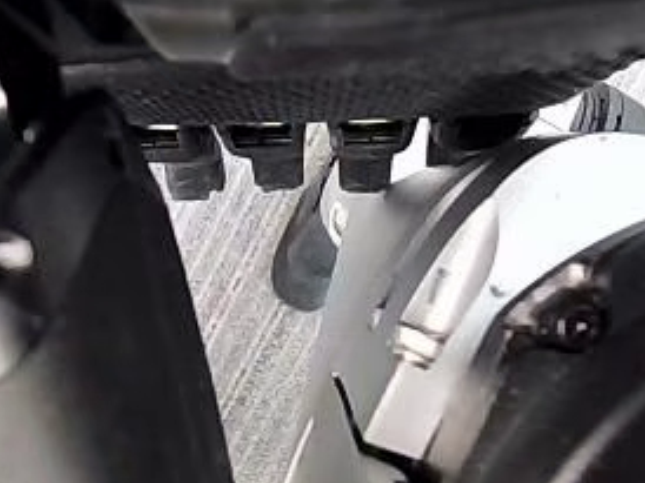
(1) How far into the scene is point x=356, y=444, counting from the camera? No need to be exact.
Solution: 8 cm
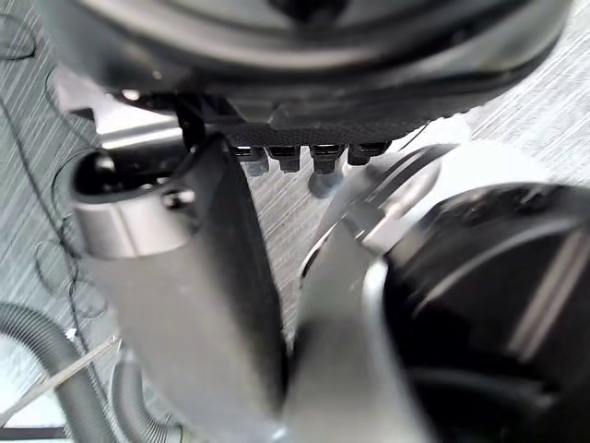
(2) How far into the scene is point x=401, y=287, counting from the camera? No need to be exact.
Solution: 13 cm
